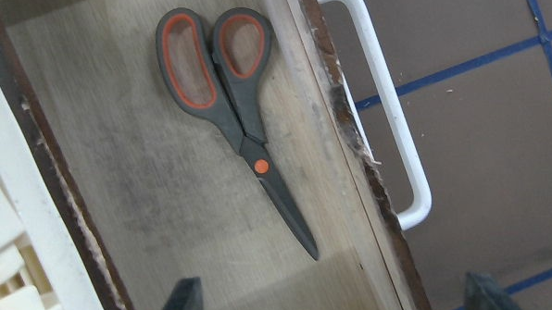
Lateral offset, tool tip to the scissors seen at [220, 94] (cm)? Left 7 cm
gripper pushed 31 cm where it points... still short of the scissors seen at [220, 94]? No
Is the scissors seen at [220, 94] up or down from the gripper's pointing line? Up
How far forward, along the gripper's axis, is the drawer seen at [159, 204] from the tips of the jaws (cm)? 13 cm
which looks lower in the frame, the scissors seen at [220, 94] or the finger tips The finger tips
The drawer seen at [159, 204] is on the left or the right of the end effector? Left
